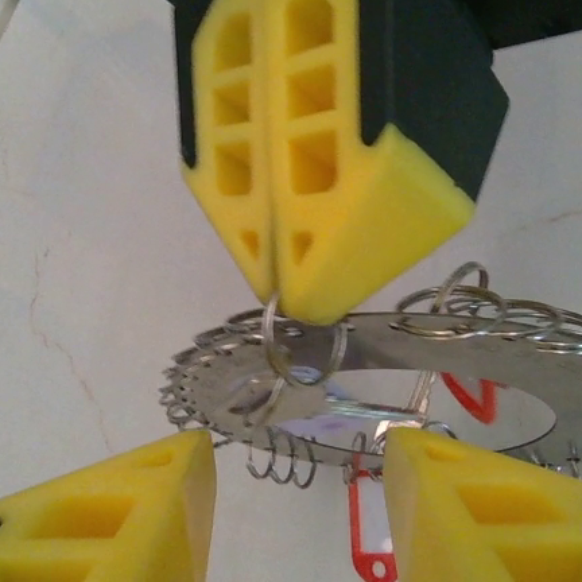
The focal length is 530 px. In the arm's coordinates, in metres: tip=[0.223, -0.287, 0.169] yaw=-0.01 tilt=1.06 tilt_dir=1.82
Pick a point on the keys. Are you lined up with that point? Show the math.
Keys: at (367, 544)
Where the gripper would land if lowered vertically: (461, 526)
Gap right in the picture ≈ -0.040 m
Gap up in the picture ≈ -0.005 m
Picture right, in the arm's axes = (cos(yaw), sin(yaw)) = (cos(-0.01), sin(-0.01)) = (1.000, -0.010)
Picture up, in the arm's axes = (-sin(yaw), cos(yaw)) = (0.010, 1.000)
Move = gap right × picture right + gap up × picture up = -0.040 × (1.000, -0.010) + (-0.005) × (0.010, 1.000) = (-0.040, -0.005) m
New position = tip + move = (0.223, -0.287) + (-0.040, -0.005) = (0.183, -0.292) m
Length of the move = √((-0.040)² + (-0.005)²) = 0.040 m
Lined up (within 0.02 m)? 0.040 ≥ 0.02, so no
